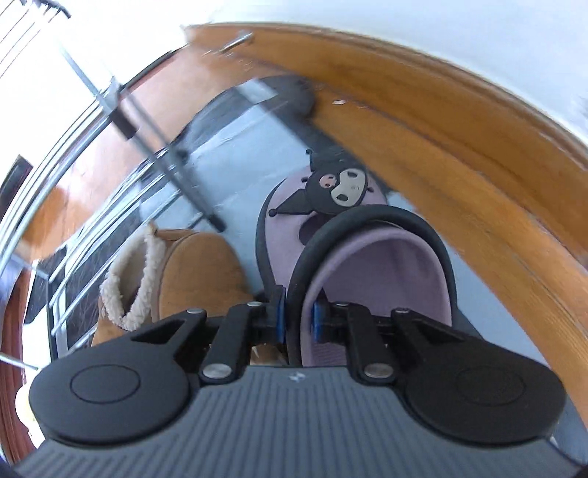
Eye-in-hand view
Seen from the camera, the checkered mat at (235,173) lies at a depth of 404 mm.
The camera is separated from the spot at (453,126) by 263 mm.
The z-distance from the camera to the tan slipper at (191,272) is 241 mm.
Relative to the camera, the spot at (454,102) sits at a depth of 238 mm.
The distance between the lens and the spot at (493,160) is 241 mm.
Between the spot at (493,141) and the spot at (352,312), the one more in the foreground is the spot at (352,312).
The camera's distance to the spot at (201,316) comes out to 89 mm.
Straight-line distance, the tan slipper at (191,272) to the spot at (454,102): 321 mm.
